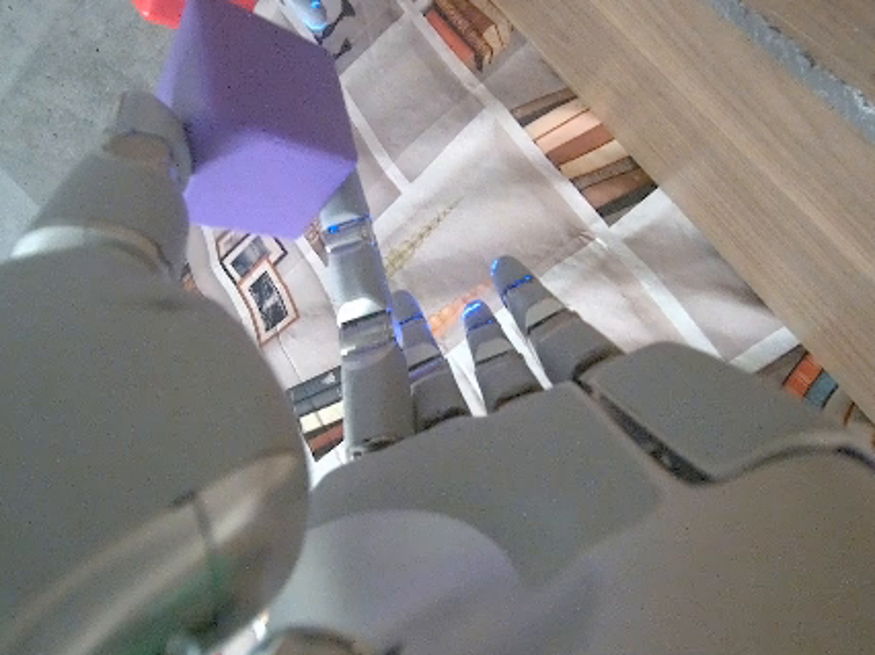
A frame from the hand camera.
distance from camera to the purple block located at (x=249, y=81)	11.6 centimetres
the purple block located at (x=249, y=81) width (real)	4.4 centimetres
